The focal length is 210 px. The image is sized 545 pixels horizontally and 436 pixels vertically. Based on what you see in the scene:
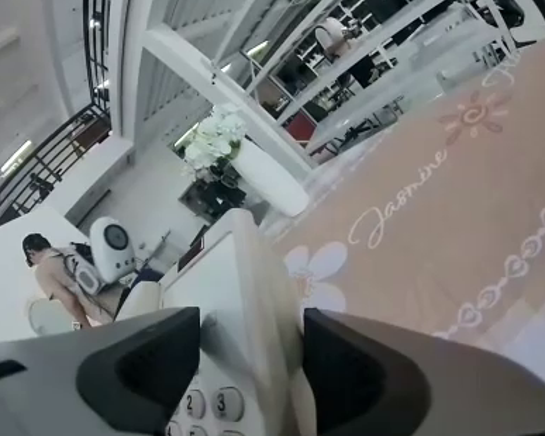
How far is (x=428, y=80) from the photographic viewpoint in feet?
3.843

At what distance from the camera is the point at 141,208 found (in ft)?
13.382

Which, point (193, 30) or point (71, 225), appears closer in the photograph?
point (71, 225)

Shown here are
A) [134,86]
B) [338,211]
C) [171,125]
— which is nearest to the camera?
[338,211]

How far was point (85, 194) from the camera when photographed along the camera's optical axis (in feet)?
9.167

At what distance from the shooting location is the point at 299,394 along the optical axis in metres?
0.081

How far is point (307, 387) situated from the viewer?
87 mm

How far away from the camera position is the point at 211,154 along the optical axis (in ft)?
1.076

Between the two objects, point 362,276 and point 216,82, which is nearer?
point 362,276

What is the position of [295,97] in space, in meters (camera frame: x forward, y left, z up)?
(2.157, -0.269, 1.331)

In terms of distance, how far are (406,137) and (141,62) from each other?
2.762 metres

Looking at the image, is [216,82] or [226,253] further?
[216,82]

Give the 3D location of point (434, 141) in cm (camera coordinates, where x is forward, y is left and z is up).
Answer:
(25.0, -22.7, 10.3)

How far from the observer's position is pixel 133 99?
2.315 m

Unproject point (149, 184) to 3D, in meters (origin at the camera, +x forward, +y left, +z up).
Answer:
(4.212, 2.705, 0.721)

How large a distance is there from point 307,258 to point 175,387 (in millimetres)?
264

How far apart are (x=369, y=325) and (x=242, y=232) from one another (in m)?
0.069

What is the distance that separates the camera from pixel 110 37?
4.754 ft

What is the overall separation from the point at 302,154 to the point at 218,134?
1.941m

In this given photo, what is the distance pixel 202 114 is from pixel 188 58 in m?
3.283

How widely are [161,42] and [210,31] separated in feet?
5.137

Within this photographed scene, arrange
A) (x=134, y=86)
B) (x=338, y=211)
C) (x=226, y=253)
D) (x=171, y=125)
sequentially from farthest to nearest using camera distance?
(x=171, y=125)
(x=134, y=86)
(x=338, y=211)
(x=226, y=253)

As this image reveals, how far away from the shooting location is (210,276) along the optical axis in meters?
0.107
